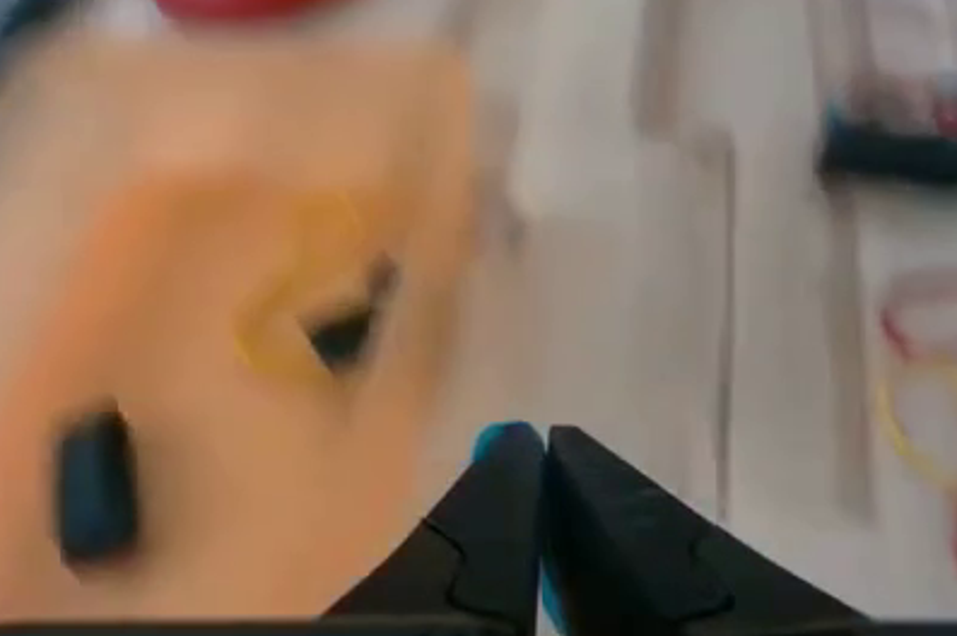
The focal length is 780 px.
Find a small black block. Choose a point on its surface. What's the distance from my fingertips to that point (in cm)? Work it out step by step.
Where the fingertips would meet: pixel (544, 459), depth ~ 11.0 cm
Small black block: pixel (97, 470), depth ~ 25.5 cm
Forward = object depth - fingertip depth = 25.5 - 11.0 = 14.5 cm
Right of the fingertips ~ -13.3 cm
Down from the fingertips ~ 3.0 cm
Distance = sqrt(forward**2 + right**2 + down**2) = sqrt(14.5**2 + (-13.3)**2 + 3.0**2) = 19.9 cm
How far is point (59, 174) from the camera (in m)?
0.329
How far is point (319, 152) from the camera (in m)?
0.329
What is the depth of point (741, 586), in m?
0.063
